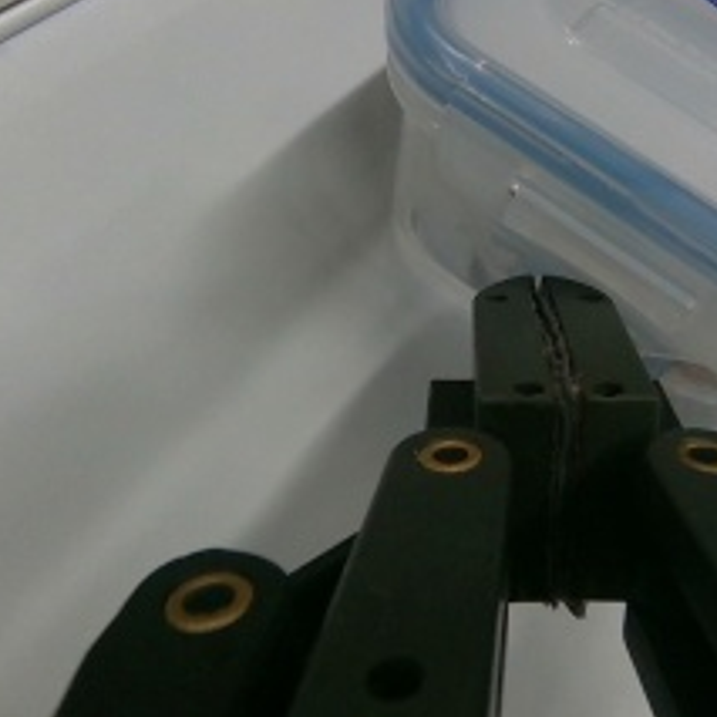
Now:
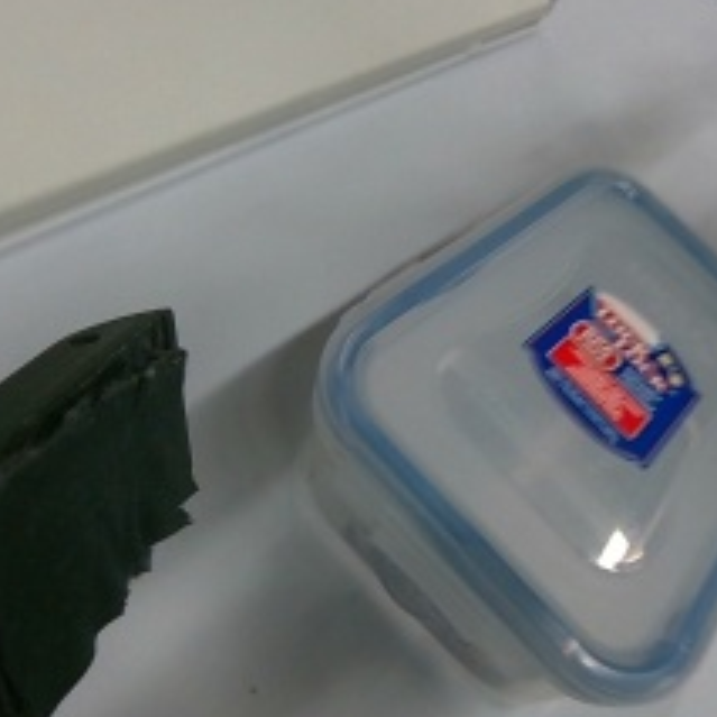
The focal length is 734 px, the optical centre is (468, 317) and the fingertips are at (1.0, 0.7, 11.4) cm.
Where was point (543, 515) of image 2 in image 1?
out of view
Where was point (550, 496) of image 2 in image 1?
out of view
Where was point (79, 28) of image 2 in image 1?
out of view
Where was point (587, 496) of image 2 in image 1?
out of view
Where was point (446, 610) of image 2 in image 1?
[638, 306]
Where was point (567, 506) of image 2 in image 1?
out of view
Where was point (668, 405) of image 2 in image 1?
out of view
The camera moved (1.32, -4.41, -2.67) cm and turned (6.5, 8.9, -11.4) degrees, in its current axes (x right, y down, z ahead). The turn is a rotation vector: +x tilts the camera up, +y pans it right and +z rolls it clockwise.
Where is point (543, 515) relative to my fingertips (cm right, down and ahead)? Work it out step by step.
Same point in image 1: out of view, so can't triangulate
Estimated depth ≈ 13.8 cm
Right of the camera = (x - centre x) * depth / focal length = (543 - 468) * 13.8 / 734 = 1.4 cm
Down from the camera = (y - centre y) * depth / focal length = (515 - 317) * 13.8 / 734 = 3.7 cm
Offset = (right, down, depth) - fingertips = (1.4, 3.7, 13.8) - (1.0, 0.7, 11.4) = (0.4, 3.0, 2.4) cm
If I closed now, would that point be between the fingertips? no
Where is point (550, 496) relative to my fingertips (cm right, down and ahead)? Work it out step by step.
Same point in image 1: out of view, so can't triangulate
Estimated depth ≈ 14.0 cm
Right of the camera = (x - centre x) * depth / focal length = (550 - 468) * 14.0 / 734 = 1.6 cm
Down from the camera = (y - centre y) * depth / focal length = (496 - 317) * 14.0 / 734 = 3.4 cm
Offset = (right, down, depth) - fingertips = (1.6, 3.4, 14.0) - (1.0, 0.7, 11.4) = (0.6, 2.7, 2.6) cm
If I closed now, would that point be between the fingertips? no
